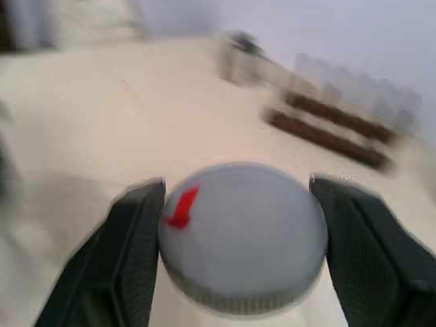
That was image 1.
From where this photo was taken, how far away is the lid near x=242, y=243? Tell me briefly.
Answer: Depth: 8.1 centimetres.
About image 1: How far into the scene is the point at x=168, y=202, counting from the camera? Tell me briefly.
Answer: 9.7 centimetres or so.
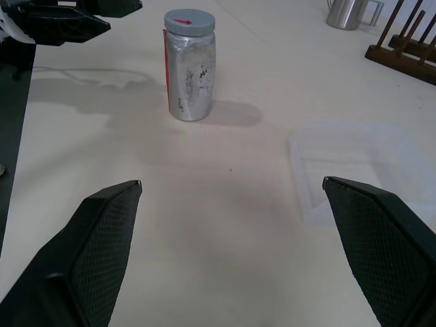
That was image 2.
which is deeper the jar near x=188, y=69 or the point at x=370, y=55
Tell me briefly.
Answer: The farther one is the point at x=370, y=55.
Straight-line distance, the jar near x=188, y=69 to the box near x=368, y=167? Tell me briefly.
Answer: ~20.8 centimetres
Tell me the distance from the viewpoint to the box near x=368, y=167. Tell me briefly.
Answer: 27.7 centimetres or so.
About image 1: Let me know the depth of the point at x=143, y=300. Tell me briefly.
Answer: The camera is 7.0 centimetres from the point at x=143, y=300.
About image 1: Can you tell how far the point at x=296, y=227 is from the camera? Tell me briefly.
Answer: I'd estimate 8.5 centimetres.
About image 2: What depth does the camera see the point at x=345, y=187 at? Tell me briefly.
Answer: I'd estimate 9.0 centimetres.
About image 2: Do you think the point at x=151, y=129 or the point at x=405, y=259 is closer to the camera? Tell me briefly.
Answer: Pretty sure it's the point at x=405, y=259.
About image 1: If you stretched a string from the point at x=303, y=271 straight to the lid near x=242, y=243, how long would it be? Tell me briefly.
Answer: approx 1.6 centimetres
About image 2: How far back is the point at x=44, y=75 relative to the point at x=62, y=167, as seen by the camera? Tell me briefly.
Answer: Close to 11.2 centimetres.
